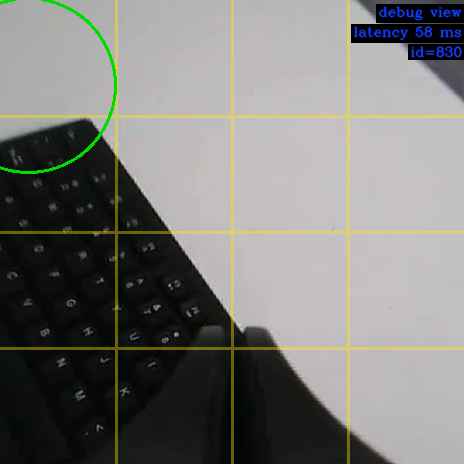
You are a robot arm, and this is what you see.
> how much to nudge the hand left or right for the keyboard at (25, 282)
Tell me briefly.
Close to 0.107 m left.
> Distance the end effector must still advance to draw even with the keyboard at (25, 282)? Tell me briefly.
Something like 0.205 m.
